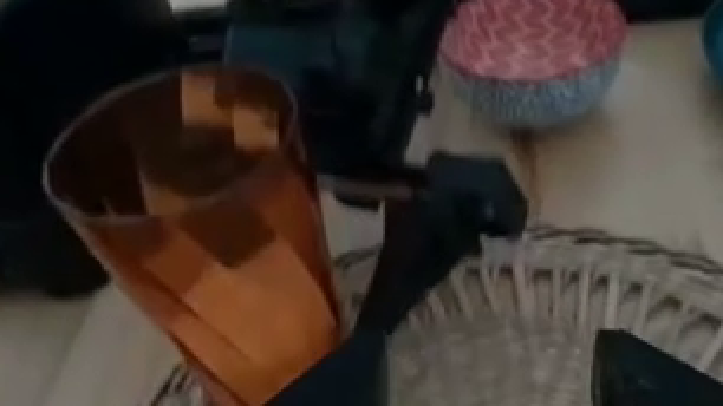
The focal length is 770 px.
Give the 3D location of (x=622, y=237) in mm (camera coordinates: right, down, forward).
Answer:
(143, 19, 407)

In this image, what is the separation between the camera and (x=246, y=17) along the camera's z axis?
326 millimetres

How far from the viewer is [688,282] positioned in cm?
37.2

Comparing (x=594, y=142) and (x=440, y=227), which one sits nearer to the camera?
(x=440, y=227)

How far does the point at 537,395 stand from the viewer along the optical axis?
0.346 m

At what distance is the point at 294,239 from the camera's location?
284mm

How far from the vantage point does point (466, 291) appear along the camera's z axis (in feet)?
1.317

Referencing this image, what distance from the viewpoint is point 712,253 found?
39.0 cm

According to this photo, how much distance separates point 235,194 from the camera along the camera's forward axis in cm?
25.5

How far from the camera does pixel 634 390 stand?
0.085 meters

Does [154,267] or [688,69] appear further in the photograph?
[688,69]

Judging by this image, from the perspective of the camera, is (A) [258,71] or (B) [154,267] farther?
(A) [258,71]

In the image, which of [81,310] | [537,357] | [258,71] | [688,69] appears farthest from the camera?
[688,69]

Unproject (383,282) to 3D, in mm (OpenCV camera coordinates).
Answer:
(11, 35, 339)

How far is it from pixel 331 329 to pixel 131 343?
0.508ft

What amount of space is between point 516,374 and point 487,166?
105mm

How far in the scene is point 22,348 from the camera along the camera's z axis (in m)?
0.446

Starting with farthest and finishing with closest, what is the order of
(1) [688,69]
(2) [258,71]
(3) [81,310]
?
(1) [688,69] > (3) [81,310] > (2) [258,71]

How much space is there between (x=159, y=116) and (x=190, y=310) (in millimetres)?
81

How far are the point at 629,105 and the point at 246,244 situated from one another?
325mm

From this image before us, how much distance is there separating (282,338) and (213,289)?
4.2 cm

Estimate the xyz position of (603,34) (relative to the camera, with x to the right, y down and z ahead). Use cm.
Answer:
(15.7, -10.9, 48.8)
